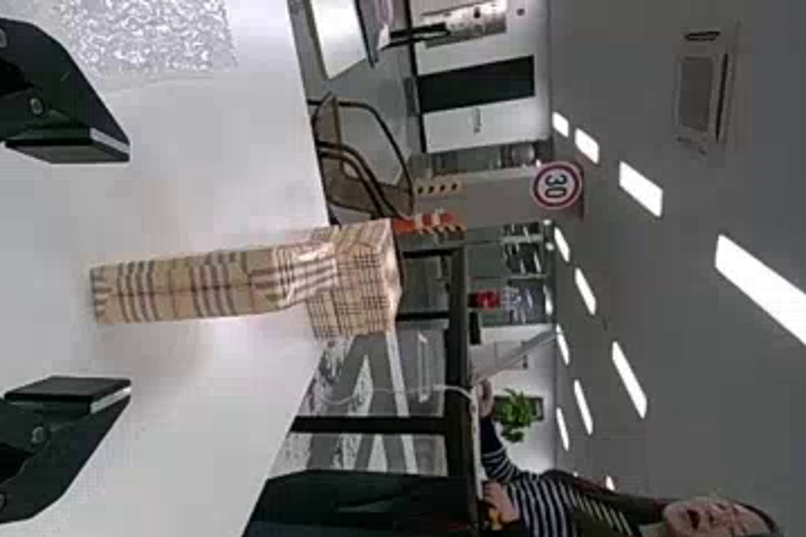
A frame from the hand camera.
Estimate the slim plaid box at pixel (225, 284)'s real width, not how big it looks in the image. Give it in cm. approximately 3.0 cm
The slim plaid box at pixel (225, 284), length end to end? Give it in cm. approximately 14.0 cm
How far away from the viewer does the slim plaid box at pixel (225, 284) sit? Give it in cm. approximately 23.2 cm
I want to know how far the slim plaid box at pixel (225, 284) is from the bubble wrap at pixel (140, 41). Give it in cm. approximately 16.0 cm
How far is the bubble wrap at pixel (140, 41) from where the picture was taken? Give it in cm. approximately 28.2 cm
